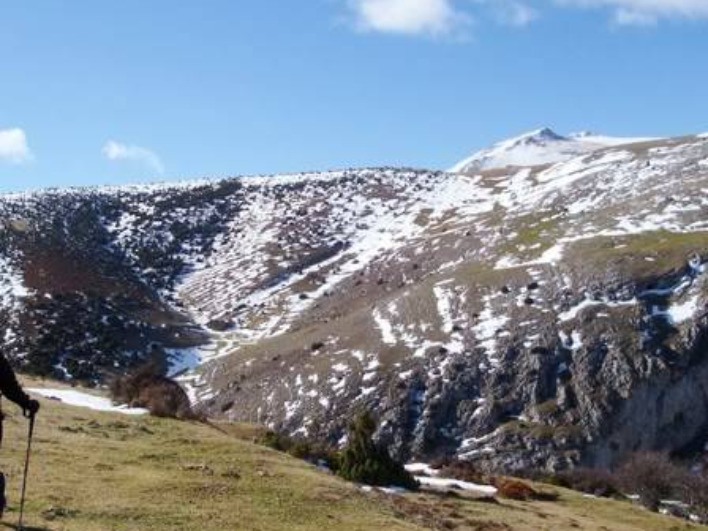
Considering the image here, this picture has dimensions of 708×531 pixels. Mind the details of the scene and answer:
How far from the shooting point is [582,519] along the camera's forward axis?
44377 mm

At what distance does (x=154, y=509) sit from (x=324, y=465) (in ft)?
73.0

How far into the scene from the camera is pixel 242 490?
24.9m

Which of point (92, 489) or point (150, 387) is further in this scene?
point (150, 387)

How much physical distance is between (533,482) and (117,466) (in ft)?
130

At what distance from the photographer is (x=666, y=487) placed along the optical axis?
252 ft

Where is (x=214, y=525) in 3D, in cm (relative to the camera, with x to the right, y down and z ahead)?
(-316, 588, 2017)

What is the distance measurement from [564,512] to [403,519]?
71.2 ft

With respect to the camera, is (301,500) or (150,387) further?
(150,387)

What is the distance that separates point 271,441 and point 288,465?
44.6ft

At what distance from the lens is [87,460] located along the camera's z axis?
84.0 feet

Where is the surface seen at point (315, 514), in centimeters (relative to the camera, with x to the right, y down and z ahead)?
(-102, 658, 2356)

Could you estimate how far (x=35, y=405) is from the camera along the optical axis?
16.2 metres

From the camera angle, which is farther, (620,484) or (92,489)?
(620,484)

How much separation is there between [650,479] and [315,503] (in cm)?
5774

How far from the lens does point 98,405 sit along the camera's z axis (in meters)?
40.5

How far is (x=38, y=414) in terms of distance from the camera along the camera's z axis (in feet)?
105

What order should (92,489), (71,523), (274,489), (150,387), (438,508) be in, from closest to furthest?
(71,523) < (92,489) < (274,489) < (438,508) < (150,387)

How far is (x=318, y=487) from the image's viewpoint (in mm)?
26969

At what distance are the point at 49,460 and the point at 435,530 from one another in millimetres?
11306

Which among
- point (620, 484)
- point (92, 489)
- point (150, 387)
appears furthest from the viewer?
point (620, 484)

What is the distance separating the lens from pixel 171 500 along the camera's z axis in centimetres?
2211

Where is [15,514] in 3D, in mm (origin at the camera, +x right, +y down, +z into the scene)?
(-6726, 4949, 17723)
